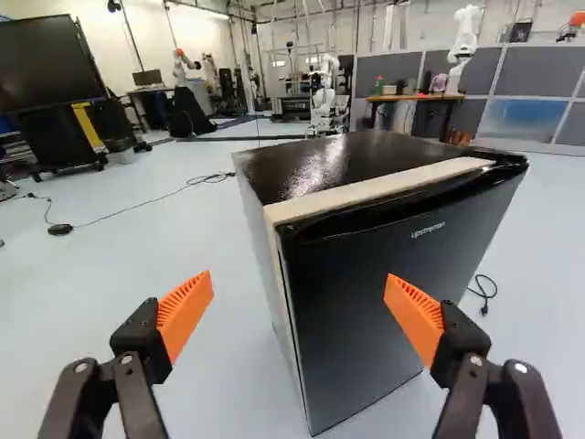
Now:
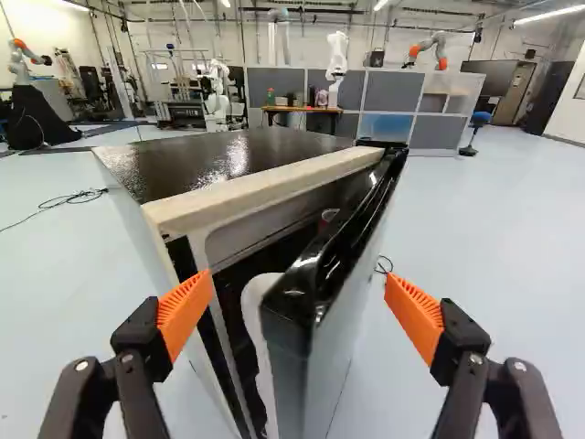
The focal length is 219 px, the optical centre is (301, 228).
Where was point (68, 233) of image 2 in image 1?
[203, 205]
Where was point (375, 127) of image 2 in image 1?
[508, 116]
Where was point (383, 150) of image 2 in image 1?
[492, 163]
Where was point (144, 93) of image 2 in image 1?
[264, 90]
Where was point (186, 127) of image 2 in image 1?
[293, 120]
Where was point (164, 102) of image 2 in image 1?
[279, 98]
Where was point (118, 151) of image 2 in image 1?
[248, 154]
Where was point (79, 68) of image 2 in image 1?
[218, 70]
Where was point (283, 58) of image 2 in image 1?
[399, 42]
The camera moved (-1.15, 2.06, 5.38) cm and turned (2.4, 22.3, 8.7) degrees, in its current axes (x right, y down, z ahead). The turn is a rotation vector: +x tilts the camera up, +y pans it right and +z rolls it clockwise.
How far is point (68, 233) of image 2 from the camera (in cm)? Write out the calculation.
Match in image 1: (203, 205)
Lens distortion: too large to triangulate
Estimated depth ≈ 159.5 cm
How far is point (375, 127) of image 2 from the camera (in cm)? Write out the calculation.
Match in image 1: (508, 116)
Lens distortion: too large to triangulate
Estimated depth ≈ 354.7 cm
